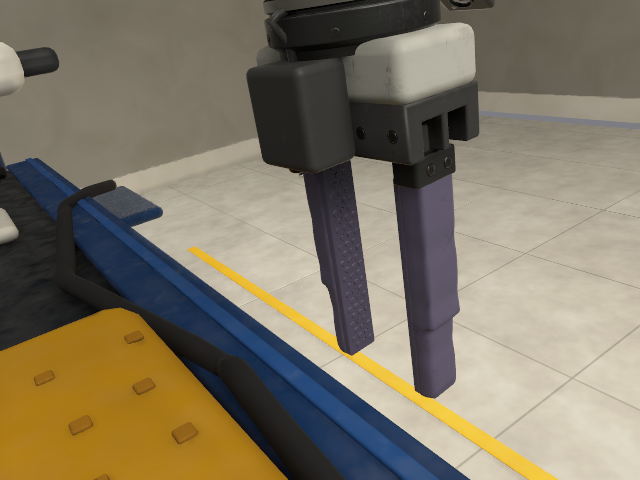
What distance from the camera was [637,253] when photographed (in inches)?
89.00

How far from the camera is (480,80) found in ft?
16.179

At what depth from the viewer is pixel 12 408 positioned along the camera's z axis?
0.460 m

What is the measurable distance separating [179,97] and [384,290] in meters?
2.609

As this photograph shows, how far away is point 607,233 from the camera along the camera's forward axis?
2461 mm

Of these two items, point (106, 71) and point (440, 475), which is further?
point (106, 71)

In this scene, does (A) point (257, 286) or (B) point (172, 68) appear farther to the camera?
(B) point (172, 68)

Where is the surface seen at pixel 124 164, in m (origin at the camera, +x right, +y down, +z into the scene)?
(-1.419, -0.548, 4.044)

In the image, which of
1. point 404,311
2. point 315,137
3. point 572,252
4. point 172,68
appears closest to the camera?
point 315,137

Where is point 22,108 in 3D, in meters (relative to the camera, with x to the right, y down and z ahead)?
(-1.916, -0.847, 3.588)

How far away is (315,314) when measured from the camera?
7.206 ft

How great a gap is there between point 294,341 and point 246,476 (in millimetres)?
1700

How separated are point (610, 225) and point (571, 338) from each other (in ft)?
3.122

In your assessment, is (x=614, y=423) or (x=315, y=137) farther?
(x=614, y=423)

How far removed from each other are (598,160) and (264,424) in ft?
11.215

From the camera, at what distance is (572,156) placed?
11.462 ft

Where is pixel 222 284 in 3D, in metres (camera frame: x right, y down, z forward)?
(-0.449, 0.205, 2.565)

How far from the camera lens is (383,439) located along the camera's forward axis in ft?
1.455

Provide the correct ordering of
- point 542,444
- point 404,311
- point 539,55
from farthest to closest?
point 539,55 > point 404,311 > point 542,444

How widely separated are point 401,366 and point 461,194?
160.7cm

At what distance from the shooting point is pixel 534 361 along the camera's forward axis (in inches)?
68.47

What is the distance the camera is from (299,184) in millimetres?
3806

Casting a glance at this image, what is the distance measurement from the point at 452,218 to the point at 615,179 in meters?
3.238
